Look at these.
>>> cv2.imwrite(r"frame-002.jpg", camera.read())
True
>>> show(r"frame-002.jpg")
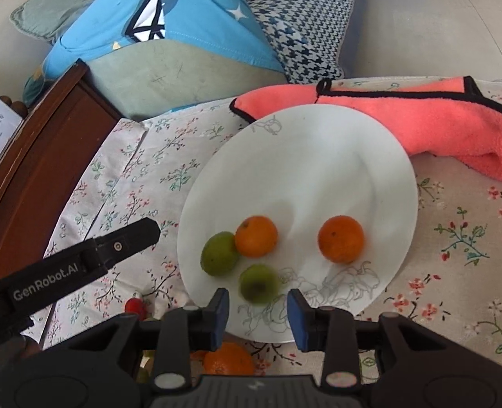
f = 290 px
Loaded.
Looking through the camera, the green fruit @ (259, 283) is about eighteen centimetres away.
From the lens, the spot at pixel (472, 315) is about thirteen centimetres away.
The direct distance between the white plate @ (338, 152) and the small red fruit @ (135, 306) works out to twenty-two centimetres.
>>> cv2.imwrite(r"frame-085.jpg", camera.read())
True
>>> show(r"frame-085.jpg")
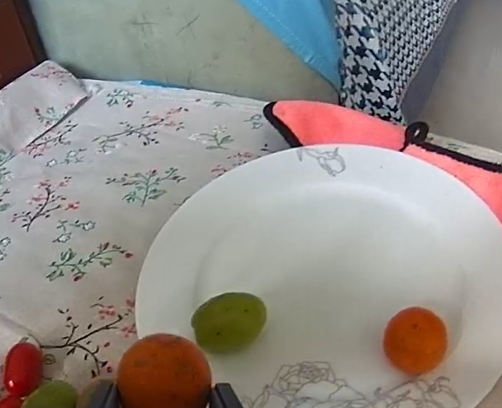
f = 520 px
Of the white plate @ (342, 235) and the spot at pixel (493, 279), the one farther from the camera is the white plate @ (342, 235).
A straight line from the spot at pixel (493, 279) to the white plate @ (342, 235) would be nine centimetres long.
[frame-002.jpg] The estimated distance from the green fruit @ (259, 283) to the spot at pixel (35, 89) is sixty-six centimetres.
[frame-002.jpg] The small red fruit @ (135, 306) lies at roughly twenty-four centimetres from the camera.
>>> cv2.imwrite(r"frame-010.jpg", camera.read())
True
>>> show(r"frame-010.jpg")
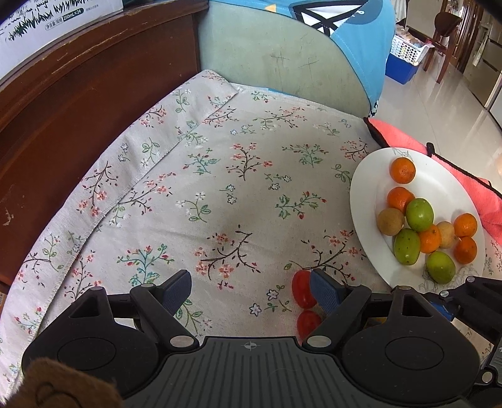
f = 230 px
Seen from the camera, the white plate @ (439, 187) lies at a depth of twenty-three centimetres.
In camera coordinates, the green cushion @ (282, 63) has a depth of thirty-two centimetres.
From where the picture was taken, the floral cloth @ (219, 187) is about twenty-four centimetres away.
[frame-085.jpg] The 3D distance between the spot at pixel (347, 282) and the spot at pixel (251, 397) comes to eight centimetres.
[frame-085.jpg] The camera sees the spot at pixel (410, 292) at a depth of twenty-six centimetres.
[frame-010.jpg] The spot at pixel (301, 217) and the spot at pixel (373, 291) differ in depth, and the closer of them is the spot at pixel (373, 291).
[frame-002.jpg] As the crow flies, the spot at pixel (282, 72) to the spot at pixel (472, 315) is thirty-six centimetres.
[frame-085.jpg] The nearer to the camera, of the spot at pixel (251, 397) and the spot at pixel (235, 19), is the spot at pixel (251, 397).
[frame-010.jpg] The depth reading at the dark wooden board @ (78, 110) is seventeen centimetres.
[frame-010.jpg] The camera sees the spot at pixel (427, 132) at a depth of eighty-nine centimetres.
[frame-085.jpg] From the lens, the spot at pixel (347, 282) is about twenty-seven centimetres away.
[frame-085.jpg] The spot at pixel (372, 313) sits twenty-five centimetres from the camera.
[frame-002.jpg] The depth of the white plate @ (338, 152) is twenty-three centimetres.
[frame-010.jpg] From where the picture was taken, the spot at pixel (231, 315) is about seventeen centimetres away.
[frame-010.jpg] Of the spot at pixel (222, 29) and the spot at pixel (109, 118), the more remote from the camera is the spot at pixel (222, 29).
